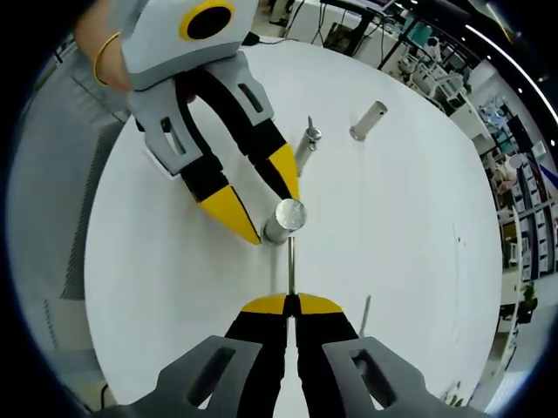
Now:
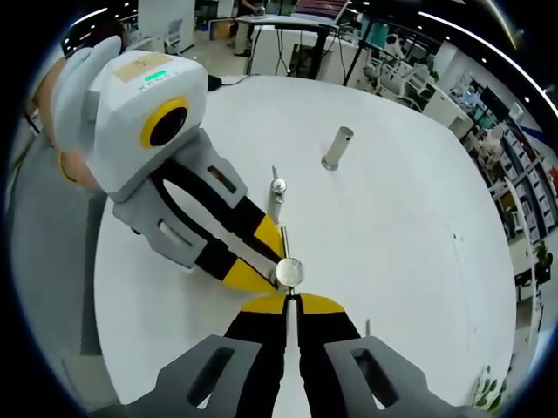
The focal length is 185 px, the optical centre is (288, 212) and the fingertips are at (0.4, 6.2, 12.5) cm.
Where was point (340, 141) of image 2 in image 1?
[372, 114]
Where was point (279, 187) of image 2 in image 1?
[314, 135]
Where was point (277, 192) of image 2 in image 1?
[312, 139]
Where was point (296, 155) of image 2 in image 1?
[327, 118]
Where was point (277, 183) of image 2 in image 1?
[313, 130]
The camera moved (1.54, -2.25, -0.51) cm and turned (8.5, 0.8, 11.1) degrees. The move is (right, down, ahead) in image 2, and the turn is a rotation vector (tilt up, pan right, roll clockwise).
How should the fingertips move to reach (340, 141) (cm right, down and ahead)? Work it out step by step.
Same point in image 1: (372, 114)
Lens distortion: too large to triangulate
Depth ~ 21.3 cm
Right of the camera ~ 6.5 cm
Down from the camera ~ -9.0 cm
From the fingertips = (right, down, depth) - fingertips = (6.5, -9.0, 21.3) - (0.4, 6.2, 12.5) = (6.1, -15.2, 8.8) cm
Would closing now pinch that exact spot? no
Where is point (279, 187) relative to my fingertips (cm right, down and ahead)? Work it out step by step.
Same point in image 1: (314, 135)
Lens distortion: too large to triangulate
Depth ~ 14.7 cm
Right of the camera = (x - centre x) * depth / focal length = (279 - 288) * 14.7 / 185 = -0.7 cm
Down from the camera = (y - centre y) * depth / focal length = (187 - 212) * 14.7 / 185 = -2.0 cm
From the fingertips = (right, down, depth) - fingertips = (-0.7, -2.0, 14.7) - (0.4, 6.2, 12.5) = (-1.1, -8.2, 2.2) cm
Would closing now pinch that exact spot? no
